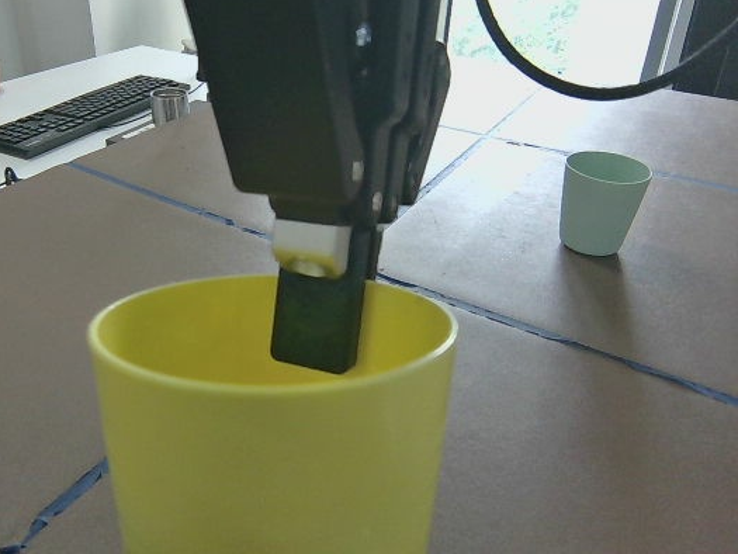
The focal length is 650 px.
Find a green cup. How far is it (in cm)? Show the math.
Location: (605, 184)
Opposite edges: (594, 255), (611, 154)
Apparent size = sqrt((611 - 594)^2 + (255 - 154)^2) = 102 px
Actual size: about 10.0 cm
Distance from the camera = focal length * actual size / apparent size = 650 * 10.0 / 102 = 63.7 cm
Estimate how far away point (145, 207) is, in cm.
71.8
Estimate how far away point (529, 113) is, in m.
1.002
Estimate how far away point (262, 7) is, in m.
0.159
